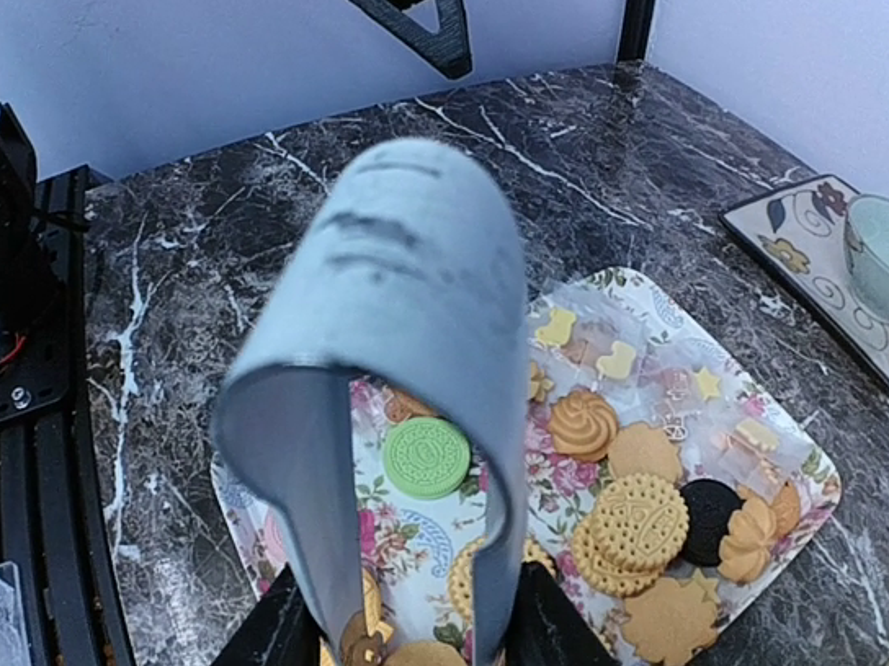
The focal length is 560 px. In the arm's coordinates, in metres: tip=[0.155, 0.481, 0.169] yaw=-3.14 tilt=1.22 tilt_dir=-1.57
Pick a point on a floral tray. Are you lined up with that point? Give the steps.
Floral tray: at (414, 539)
Where the gripper would land if lowered straight down: (413, 589)
Offset right in the picture ≈ 0.001 m
Offset up in the picture ≈ 0.068 m
Picture right, in the arm's axes = (cos(yaw), sin(yaw)) = (cos(-3.14), sin(-3.14)) = (-1.000, -0.002)
Picture up, in the arm's axes = (-sin(yaw), cos(yaw)) = (0.002, -1.000)
Move = offset right · picture right + offset up · picture up = 0.001 · (-1.000, -0.002) + 0.068 · (0.002, -1.000) = (-0.001, -0.068) m
Goal = tip + move = (0.155, 0.481) + (-0.001, -0.068) = (0.154, 0.413) m
Distance to move = √((-0.001)² + (-0.068)²) = 0.068 m
Lined up (within 0.02 m)? 0.068 ≥ 0.02, so no
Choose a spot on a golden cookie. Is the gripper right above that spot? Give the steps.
Golden cookie: at (643, 449)
Where the gripper would land if lowered straight down: (413, 589)
Offset right in the picture ≈ 0.117 m
Offset up in the picture ≈ 0.103 m
Picture right, in the arm's axes = (cos(yaw), sin(yaw)) = (cos(-3.14), sin(-3.14)) = (-1.000, -0.002)
Picture up, in the arm's axes = (-sin(yaw), cos(yaw)) = (0.002, -1.000)
Move = offset right · picture right + offset up · picture up = 0.117 · (-1.000, -0.002) + 0.103 · (0.002, -1.000) = (-0.117, -0.103) m
Goal = tip + move = (0.155, 0.481) + (-0.117, -0.103) = (0.038, 0.378) m
Distance to move = √((-0.117)² + (-0.103)²) = 0.156 m
Lined up (within 0.02 m)? 0.156 ≥ 0.02, so no
